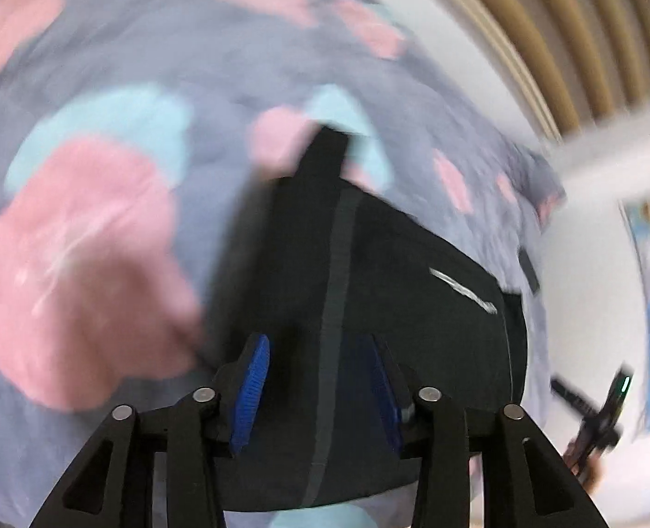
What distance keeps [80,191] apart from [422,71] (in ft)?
2.694

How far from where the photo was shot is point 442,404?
6.8 centimetres

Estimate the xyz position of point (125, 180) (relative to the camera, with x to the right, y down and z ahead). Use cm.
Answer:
(-16.8, -7.1, 19.4)

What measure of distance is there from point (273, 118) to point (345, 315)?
0.243 m

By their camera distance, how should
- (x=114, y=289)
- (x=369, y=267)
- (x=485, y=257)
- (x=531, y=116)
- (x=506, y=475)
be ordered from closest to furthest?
(x=506, y=475) < (x=114, y=289) < (x=369, y=267) < (x=485, y=257) < (x=531, y=116)

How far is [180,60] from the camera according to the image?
24.3cm

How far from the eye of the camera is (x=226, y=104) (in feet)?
0.891

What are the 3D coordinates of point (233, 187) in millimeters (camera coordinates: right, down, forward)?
(-86, -72, 256)

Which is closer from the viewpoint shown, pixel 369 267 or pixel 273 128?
pixel 369 267

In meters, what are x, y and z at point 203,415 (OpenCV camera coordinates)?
(-0.032, 0.041, 0.064)

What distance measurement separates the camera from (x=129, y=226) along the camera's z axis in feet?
0.622

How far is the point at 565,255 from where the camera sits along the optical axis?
2.851 feet

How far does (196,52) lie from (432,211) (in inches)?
17.70

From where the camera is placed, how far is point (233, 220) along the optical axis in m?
0.247

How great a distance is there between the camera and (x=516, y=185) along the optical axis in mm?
889

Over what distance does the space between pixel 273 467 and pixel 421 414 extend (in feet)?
0.496

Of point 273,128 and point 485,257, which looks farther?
point 485,257

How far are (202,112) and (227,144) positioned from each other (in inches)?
1.92

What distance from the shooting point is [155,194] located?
20.8 cm

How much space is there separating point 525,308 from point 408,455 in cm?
86.2

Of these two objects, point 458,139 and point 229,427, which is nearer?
point 229,427

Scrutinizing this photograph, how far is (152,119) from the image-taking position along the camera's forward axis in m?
0.215

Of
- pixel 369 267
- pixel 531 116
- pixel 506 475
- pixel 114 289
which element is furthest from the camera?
pixel 531 116
